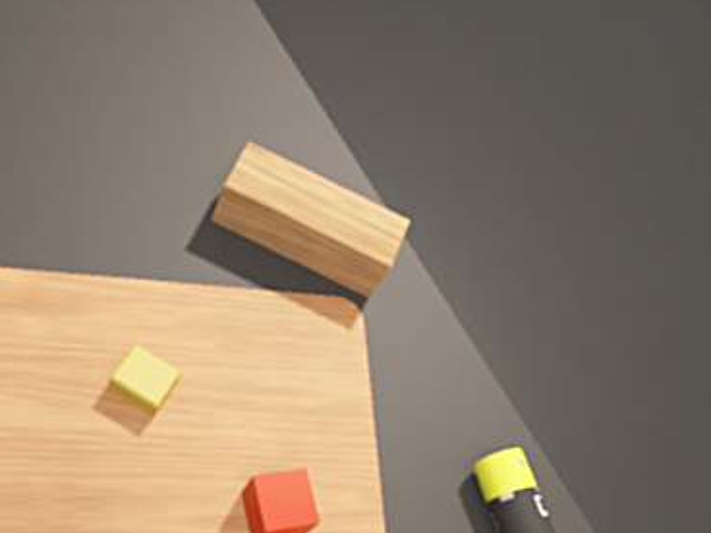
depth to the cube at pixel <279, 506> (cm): 42.2
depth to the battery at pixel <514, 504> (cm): 46.9
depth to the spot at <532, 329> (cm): 141.2
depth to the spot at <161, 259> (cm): 50.0
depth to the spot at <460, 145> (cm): 155.7
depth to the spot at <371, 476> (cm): 47.6
